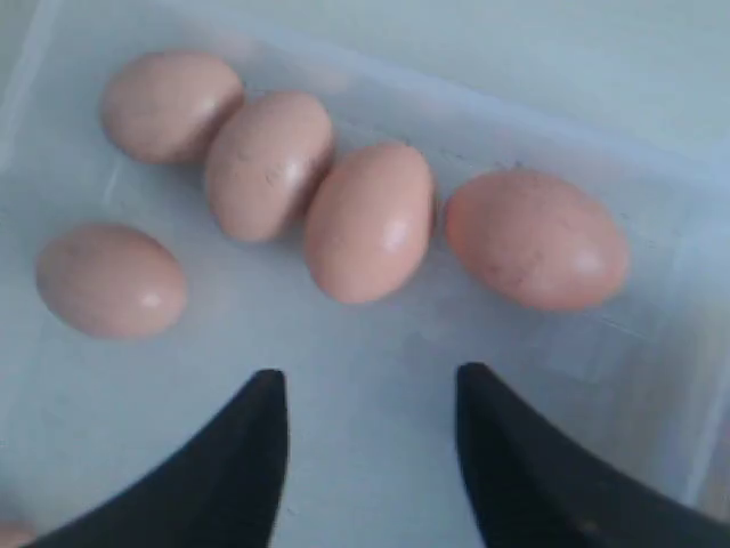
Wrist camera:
Input: Depth to the egg at column 107, row 279, please. I need it in m. Answer in a sentence.
Output: The egg at column 107, row 279 sits about 0.205 m away.
Input: Compute the lateral displacement of the egg at column 107, row 279 from the center of the fingertips. I need it in m. Tell me briefly.
Output: 0.093 m left, more or less.
